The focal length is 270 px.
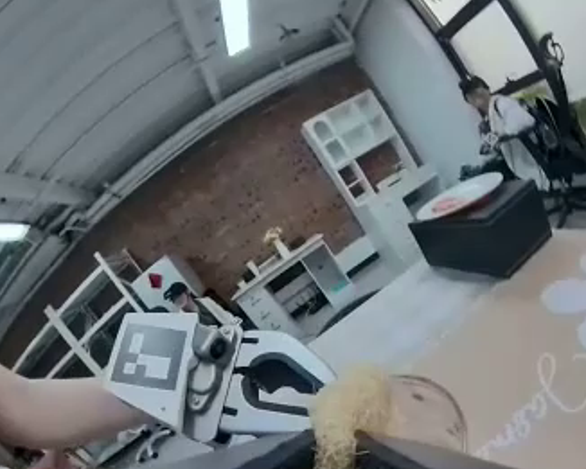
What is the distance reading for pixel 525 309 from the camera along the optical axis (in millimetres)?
229

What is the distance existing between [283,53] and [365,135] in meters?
1.36

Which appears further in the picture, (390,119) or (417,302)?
(390,119)

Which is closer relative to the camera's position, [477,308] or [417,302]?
[477,308]

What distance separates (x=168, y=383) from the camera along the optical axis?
0.17 metres

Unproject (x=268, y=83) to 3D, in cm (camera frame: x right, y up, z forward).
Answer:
(-29.7, 168.3, 299.6)

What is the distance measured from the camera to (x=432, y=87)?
2.57 meters

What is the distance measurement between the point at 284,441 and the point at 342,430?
2.3 centimetres

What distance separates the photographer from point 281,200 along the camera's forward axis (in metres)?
3.26

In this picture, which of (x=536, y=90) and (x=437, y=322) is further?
(x=536, y=90)

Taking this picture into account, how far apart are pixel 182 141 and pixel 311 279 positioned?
2092 millimetres

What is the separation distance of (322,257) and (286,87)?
6.937ft

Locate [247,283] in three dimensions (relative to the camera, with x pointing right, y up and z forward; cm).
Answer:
(-53.4, -54.4, 310.4)

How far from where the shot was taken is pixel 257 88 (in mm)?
2985

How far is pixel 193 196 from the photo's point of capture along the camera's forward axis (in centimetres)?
317.6

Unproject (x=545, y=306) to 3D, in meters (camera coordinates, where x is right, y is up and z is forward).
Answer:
(0.273, -0.064, 0.212)

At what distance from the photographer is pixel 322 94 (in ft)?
10.88

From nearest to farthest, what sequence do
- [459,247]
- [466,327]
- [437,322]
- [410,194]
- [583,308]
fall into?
[583,308]
[466,327]
[437,322]
[459,247]
[410,194]

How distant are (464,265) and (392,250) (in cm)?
260.6

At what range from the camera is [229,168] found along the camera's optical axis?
321.5 cm

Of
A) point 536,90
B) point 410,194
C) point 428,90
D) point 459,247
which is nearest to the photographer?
point 459,247

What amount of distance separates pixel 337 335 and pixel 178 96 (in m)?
3.00

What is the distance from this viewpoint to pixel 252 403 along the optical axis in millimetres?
192
